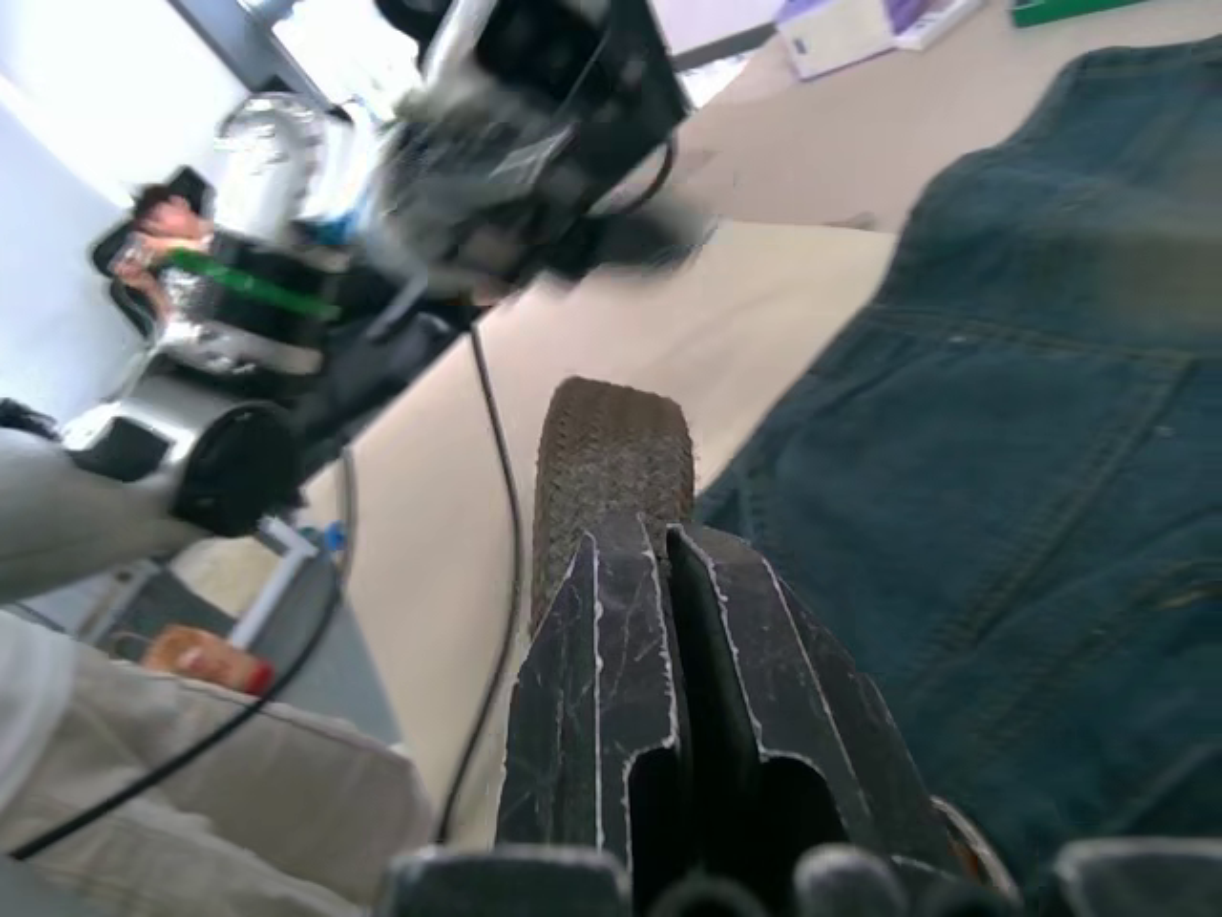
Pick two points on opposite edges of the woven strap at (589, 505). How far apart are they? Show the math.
Real size ≈ 2.6 cm
Endpoints: (533, 504), (689, 509)
Size in the image = sqrt((689 - 533)^2 + (509 - 504)^2) = 156 px
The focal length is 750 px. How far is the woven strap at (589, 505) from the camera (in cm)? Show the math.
Depth = focal length * real size / size in the image = 750 * 2.6 / 156 = 12.5 cm
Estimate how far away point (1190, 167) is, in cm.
31.0
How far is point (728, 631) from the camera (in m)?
0.067
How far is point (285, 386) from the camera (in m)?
0.354
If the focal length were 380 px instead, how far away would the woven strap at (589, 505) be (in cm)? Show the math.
Depth = focal length * real size / size in the image = 380 * 2.6 / 156 = 6.3 cm
